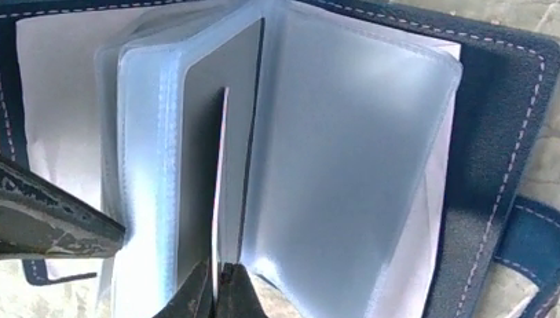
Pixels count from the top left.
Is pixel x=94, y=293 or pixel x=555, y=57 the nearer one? Pixel x=555, y=57.
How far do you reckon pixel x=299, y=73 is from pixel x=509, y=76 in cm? 5.1 centimeters.
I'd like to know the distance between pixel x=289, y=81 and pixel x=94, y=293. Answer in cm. 17.9 centimeters.
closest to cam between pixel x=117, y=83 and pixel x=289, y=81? Pixel x=117, y=83.
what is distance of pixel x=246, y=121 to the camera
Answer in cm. 16.1 centimeters.
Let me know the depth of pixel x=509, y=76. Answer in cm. 14.3 centimeters.
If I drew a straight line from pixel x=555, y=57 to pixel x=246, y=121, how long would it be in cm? 7.5 centimeters.
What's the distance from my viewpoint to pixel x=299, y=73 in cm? 15.8 centimeters.
